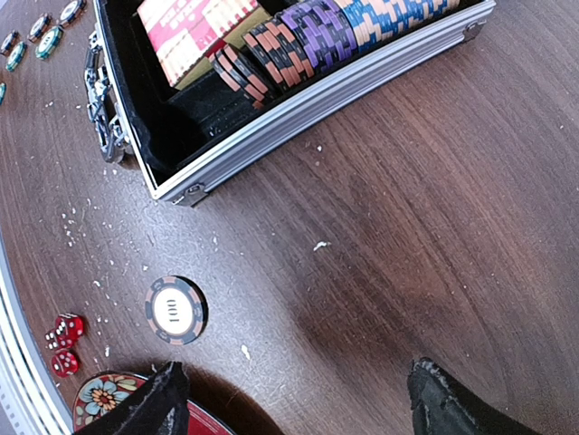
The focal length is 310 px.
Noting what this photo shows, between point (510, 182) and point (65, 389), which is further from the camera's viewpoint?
point (65, 389)

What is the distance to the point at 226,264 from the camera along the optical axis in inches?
6.18

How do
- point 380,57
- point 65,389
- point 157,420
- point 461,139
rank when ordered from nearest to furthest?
point 157,420
point 380,57
point 461,139
point 65,389

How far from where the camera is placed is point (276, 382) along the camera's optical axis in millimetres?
145

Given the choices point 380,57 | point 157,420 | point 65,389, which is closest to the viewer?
point 157,420

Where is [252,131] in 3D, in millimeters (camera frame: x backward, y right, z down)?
(-127, -18, -36)

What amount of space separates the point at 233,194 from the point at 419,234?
9.7 cm

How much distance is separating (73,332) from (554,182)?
31.6 centimetres

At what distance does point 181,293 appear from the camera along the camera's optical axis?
157 mm

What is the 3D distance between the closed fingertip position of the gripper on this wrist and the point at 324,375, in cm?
5.8

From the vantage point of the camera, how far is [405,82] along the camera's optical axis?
15.0cm

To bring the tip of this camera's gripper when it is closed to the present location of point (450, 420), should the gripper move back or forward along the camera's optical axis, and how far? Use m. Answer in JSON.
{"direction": "back", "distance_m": 0.031}

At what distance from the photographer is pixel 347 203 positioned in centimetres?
14.9

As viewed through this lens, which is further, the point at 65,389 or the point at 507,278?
the point at 65,389

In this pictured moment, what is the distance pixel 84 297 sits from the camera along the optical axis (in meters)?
0.175

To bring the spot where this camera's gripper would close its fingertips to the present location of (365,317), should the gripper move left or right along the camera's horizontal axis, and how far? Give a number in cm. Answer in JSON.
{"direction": "right", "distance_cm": 3.3}

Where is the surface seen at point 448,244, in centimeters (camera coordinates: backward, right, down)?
(-13.7, 7.6, 1.4)

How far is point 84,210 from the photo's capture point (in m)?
0.182

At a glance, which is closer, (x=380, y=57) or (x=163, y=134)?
(x=380, y=57)

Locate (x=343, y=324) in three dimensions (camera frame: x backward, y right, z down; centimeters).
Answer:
(-14.3, 2.4, 5.3)

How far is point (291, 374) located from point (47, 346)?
20.6 centimetres

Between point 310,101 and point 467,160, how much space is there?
0.280 feet

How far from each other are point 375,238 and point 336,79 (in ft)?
0.249

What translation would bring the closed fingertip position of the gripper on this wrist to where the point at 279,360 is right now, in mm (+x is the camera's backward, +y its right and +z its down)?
(-54, -9, 20)

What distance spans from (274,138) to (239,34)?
0.062 meters

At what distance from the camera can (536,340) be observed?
120mm

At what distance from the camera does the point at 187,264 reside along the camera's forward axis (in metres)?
0.161
